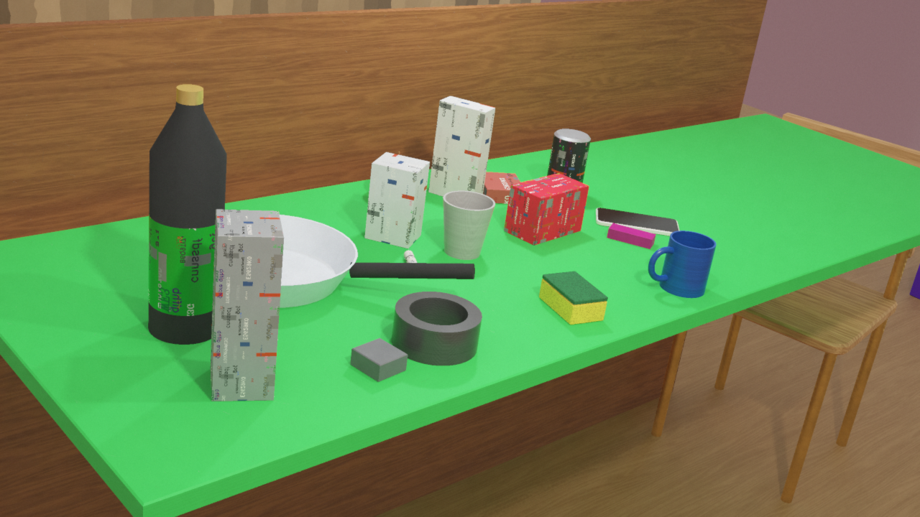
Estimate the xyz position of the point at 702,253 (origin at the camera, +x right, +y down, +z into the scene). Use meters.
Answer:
(0.361, -0.008, 1.581)

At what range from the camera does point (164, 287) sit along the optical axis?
4.162 feet

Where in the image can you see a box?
[461, 146]

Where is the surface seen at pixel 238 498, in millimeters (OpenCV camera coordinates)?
(-440, 479, 2115)

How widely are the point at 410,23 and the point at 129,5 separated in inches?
112.58

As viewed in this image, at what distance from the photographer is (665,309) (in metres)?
1.562

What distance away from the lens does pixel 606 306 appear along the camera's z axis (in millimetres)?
1493

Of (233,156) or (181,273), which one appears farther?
(233,156)

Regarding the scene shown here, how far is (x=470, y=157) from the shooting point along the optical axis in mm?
1821

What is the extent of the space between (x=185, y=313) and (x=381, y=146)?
31.15 inches

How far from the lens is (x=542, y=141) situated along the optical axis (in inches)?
90.38

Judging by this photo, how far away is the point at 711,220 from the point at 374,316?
775 mm

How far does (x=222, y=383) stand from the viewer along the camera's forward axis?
1.186 meters

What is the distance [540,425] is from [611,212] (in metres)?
0.987

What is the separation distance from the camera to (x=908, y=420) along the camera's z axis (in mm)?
3137

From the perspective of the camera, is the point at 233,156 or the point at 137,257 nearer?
the point at 137,257

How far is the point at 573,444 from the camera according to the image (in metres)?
2.794

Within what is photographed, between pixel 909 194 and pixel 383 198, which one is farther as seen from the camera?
pixel 909 194
